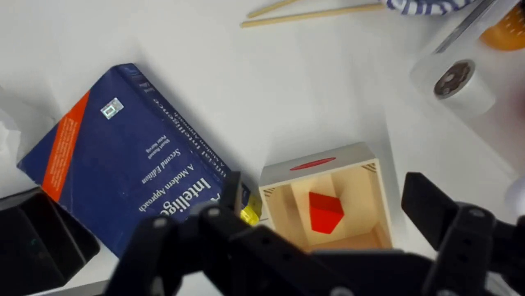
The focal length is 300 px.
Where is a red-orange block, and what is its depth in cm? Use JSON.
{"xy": [325, 211], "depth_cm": 37.4}
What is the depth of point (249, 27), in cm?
34.4
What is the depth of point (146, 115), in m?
0.34
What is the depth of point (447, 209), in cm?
12.5
